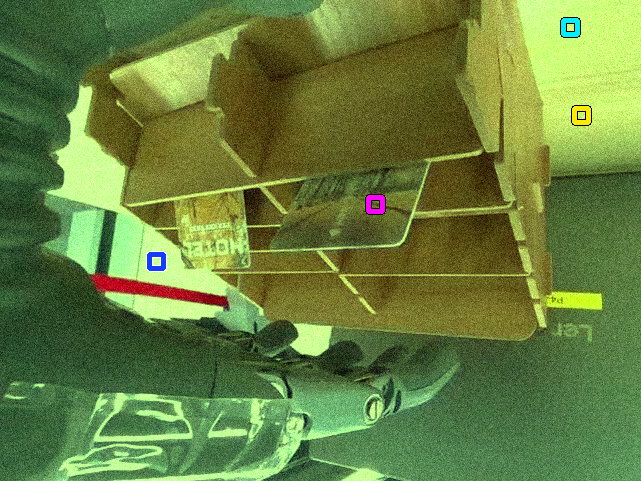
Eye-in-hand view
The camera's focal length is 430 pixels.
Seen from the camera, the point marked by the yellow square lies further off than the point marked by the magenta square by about 4.4 in.
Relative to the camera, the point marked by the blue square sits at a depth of 139.9 in.
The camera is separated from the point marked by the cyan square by 7.5 in.
